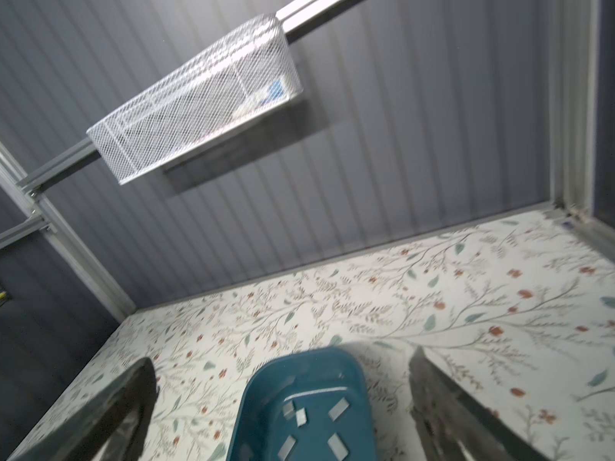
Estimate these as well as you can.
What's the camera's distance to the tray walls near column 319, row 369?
14.4 inches
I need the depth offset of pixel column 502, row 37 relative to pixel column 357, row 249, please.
-8.8 inches
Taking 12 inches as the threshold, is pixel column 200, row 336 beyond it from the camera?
Yes
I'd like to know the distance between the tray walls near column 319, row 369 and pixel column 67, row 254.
33.2 inches
